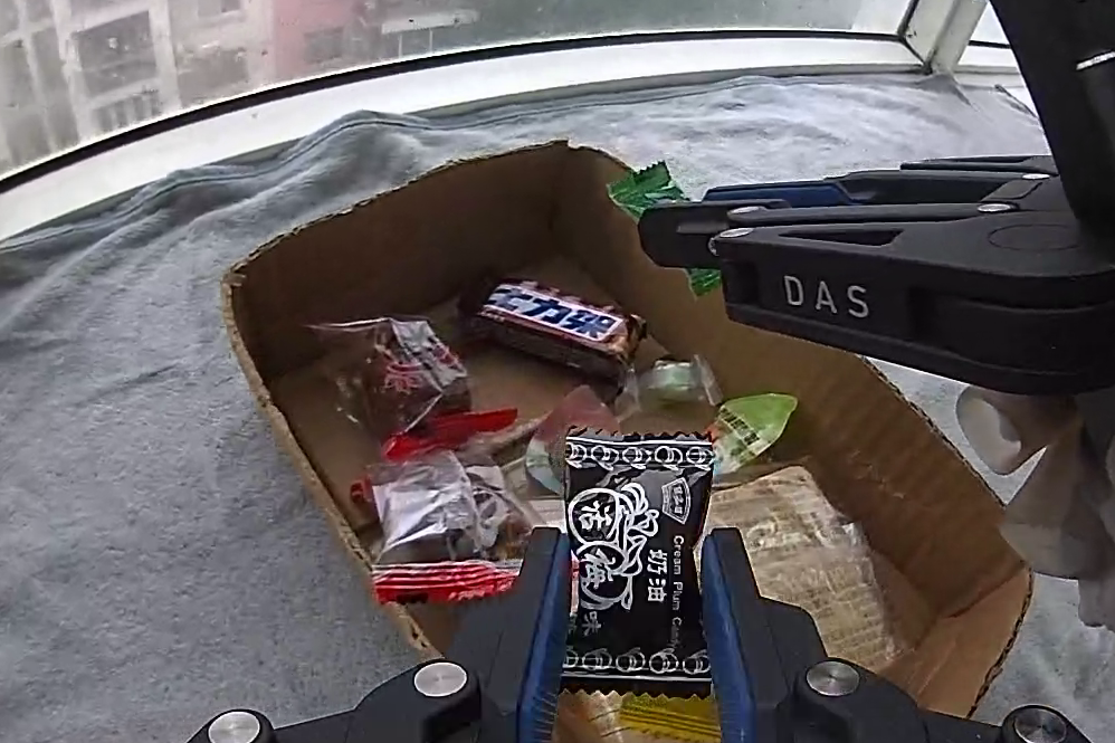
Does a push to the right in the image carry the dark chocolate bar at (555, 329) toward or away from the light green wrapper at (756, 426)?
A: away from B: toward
B
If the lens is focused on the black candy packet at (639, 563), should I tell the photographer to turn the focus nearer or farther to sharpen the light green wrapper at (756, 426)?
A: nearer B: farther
B
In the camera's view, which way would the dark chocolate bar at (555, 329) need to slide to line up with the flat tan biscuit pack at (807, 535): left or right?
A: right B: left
A
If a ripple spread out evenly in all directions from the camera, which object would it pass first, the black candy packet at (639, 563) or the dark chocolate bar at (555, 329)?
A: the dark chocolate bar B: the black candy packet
B
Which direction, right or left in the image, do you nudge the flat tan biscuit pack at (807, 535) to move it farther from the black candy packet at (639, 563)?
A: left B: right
B
